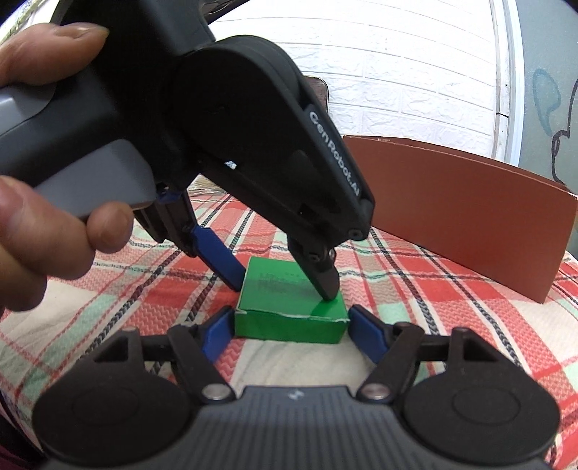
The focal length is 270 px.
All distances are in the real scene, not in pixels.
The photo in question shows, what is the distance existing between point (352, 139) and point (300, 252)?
0.231 metres

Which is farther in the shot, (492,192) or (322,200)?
(492,192)

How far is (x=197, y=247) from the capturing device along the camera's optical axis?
0.155 meters

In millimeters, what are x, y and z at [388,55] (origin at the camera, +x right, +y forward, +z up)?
(220, 489, 462)

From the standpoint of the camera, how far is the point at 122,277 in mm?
186

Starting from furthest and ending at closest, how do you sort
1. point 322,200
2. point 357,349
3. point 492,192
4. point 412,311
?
point 492,192 > point 412,311 > point 357,349 > point 322,200

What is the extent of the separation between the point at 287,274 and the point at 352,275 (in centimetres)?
7.0

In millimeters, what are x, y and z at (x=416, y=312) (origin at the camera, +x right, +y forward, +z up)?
(77, 157, -40)

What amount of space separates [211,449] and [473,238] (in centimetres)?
26.0

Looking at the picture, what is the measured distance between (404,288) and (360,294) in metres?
0.036

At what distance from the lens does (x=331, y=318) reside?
124 mm

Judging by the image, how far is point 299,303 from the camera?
130 mm

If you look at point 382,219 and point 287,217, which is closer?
point 287,217

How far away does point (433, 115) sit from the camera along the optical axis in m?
0.543

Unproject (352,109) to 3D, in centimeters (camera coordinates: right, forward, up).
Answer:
(13.0, 55.5, 32.5)

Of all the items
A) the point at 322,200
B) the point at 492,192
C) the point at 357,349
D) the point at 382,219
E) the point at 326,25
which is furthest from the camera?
the point at 326,25

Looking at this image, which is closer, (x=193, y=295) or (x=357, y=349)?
(x=357, y=349)

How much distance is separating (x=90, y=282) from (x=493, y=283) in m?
0.352

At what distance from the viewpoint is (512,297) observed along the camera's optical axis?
0.570ft

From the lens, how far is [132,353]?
0.068m

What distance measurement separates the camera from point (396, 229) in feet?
0.960

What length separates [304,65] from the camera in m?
0.515

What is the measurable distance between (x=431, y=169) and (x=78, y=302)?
0.327 m
